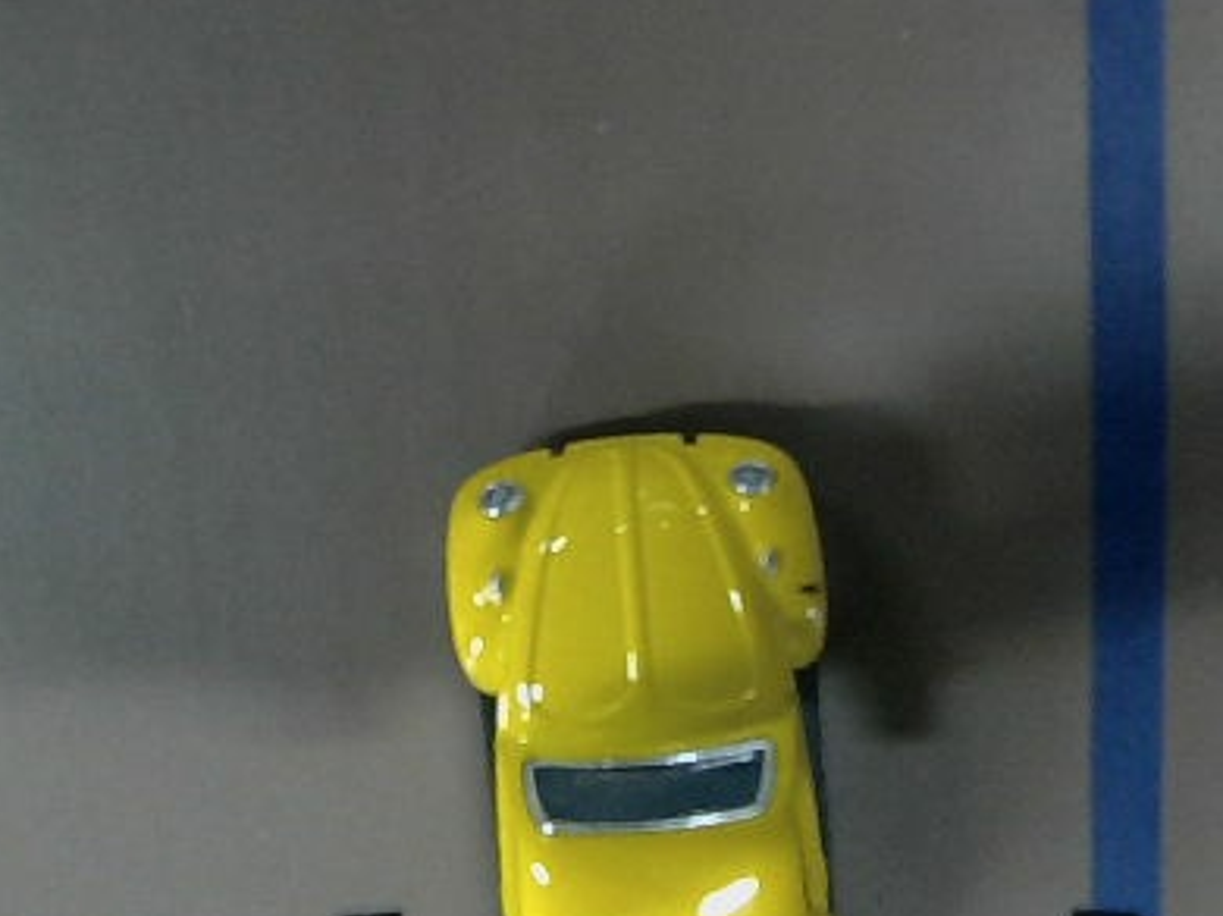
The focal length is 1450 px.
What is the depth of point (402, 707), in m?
0.208
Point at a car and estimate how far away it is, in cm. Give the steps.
Pixel: (638, 607)
Edge pixels: (495, 825), (820, 798)
Size in pixels = sqrt((820 - 495)^2 + (825 - 798)^2) = 326 px
Physical size: about 4.1 cm
Depth = focal length * physical size / size in pixels = 1450 * 4.1 / 326 = 18.2 cm
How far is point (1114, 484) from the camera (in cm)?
20.0
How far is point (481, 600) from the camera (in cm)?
18.4
